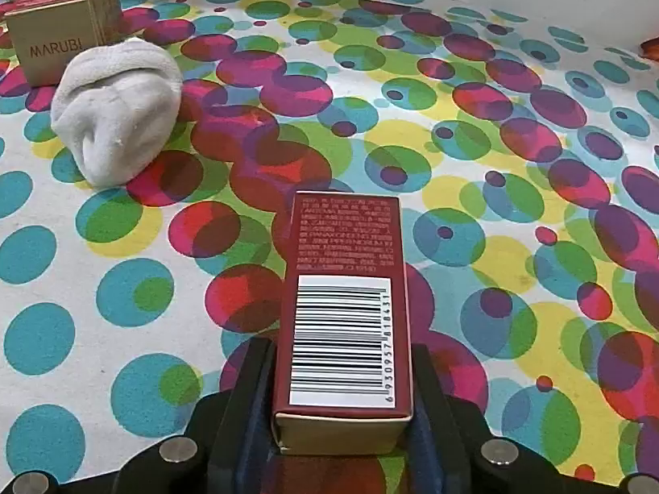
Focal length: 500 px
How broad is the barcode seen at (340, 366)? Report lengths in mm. 21 mm or so.
